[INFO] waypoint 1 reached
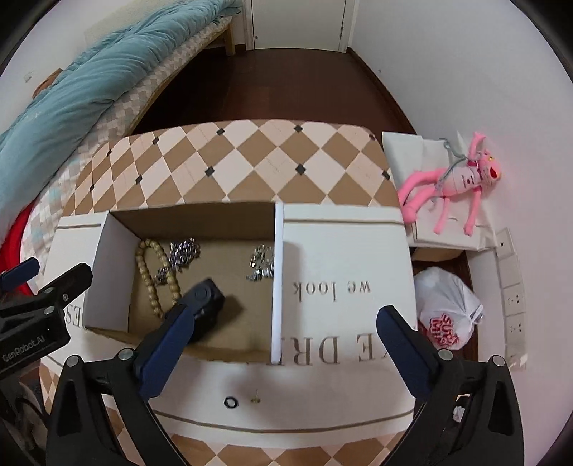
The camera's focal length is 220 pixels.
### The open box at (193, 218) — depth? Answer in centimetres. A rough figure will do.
19 centimeters

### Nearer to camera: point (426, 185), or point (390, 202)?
point (390, 202)

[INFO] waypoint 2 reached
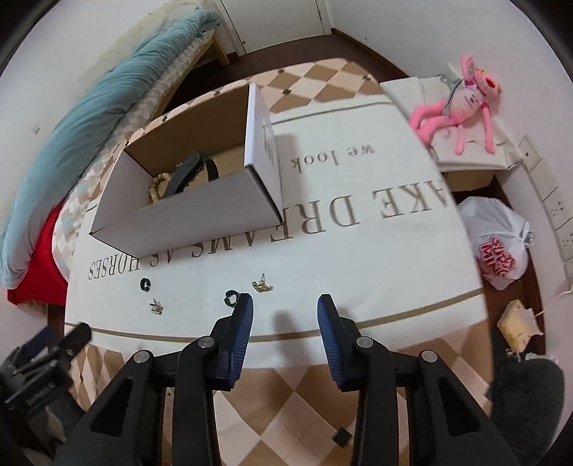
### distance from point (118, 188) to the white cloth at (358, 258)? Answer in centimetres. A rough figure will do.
25 centimeters

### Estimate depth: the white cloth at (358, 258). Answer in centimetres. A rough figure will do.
15 centimeters

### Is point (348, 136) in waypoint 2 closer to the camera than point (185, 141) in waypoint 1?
yes

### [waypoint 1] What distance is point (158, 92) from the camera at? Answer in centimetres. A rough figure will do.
53 centimeters

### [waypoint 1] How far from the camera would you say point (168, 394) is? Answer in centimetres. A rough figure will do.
17 centimeters

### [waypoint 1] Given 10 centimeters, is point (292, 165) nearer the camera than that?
no

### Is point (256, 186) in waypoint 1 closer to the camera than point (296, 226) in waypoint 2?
no

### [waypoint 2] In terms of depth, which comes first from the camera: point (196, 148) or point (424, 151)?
point (424, 151)

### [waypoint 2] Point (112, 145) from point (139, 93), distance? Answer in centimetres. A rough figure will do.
22 centimeters

